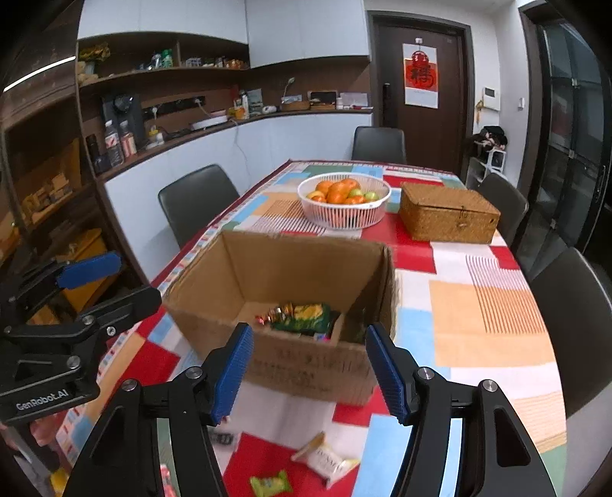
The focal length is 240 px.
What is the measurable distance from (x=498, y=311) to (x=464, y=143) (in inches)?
83.54

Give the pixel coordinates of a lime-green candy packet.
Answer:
(270,484)

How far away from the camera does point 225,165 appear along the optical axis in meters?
1.38

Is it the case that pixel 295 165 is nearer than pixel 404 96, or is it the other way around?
pixel 295 165

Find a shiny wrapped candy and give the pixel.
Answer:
(274, 315)

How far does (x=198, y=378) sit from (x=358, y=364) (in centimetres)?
13.5

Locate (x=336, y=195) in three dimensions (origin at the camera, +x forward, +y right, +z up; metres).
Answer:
(0.562, 0.065, 0.167)

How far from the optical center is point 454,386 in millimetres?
68

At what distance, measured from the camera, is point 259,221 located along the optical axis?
642mm

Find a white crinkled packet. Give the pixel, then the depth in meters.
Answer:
(327, 461), 0.182 meters

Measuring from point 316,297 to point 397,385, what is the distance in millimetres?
275

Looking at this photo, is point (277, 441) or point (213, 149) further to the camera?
point (213, 149)

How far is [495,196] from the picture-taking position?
0.63m

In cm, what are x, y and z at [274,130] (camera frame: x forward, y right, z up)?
(183.0, -31.1, 117.1)

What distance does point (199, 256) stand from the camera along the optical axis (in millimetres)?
277

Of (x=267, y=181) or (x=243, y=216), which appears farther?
(x=267, y=181)

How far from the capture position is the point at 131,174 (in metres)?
0.75

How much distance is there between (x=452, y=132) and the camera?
5.726 ft

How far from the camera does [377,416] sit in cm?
23.9

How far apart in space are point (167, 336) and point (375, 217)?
1.729ft
